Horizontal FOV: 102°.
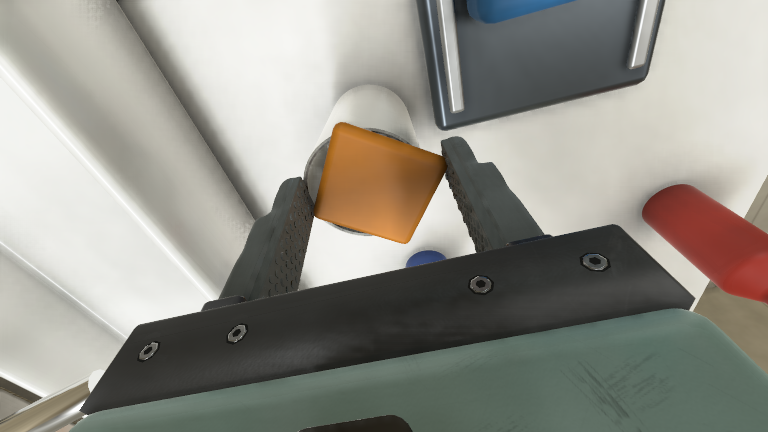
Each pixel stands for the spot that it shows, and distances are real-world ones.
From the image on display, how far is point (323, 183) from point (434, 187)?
1.98 inches

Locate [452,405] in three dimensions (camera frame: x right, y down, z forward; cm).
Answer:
(1.0, 2.7, 4.4)

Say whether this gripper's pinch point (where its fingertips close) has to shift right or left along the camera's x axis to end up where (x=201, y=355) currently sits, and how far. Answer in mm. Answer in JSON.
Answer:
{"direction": "left", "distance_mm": 32}

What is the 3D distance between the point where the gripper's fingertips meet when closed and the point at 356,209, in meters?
0.02

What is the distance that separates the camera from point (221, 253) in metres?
0.23

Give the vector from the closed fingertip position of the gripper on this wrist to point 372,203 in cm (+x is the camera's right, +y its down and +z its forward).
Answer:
(-0.1, 1.4, -0.5)

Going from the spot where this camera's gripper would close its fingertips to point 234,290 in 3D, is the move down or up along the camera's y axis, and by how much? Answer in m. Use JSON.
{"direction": "down", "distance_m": 0.042}

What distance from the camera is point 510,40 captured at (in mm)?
187

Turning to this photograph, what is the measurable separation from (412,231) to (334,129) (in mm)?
62

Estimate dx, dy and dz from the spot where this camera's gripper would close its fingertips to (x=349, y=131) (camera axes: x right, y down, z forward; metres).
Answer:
(-0.009, -0.015, -0.024)

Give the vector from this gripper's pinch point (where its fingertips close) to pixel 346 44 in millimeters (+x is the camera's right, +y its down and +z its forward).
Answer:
(-19, -91, 49)

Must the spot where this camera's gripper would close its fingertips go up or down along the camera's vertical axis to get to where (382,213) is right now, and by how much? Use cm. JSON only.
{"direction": "down", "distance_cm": 1.8}

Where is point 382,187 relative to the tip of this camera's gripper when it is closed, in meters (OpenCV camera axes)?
(0.004, 0.007, -0.011)

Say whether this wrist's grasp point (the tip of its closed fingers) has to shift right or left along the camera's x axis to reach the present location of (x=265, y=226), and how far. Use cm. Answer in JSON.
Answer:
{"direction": "left", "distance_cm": 4.1}

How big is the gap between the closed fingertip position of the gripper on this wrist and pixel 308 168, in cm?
3.2

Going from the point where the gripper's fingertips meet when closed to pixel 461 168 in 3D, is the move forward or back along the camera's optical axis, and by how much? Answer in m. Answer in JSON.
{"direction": "back", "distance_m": 0.033}

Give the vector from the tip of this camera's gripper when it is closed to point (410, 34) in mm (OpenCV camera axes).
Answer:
(21, -95, 46)

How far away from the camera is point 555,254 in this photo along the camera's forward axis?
2.37 inches

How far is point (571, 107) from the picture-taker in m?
0.23

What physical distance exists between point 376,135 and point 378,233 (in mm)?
50
